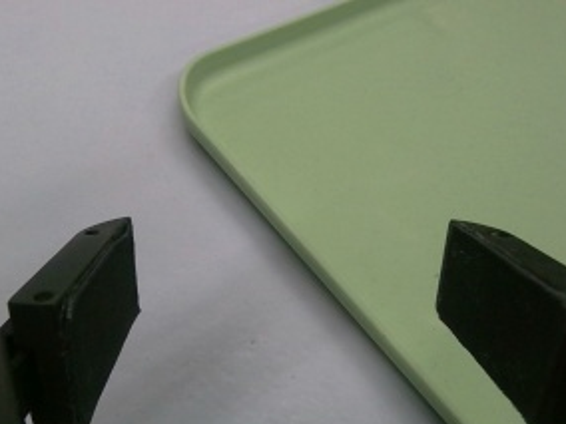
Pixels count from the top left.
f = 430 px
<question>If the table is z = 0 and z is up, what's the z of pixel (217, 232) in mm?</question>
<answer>0 mm.</answer>
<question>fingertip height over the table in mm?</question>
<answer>55 mm.</answer>
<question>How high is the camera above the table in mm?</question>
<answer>152 mm.</answer>
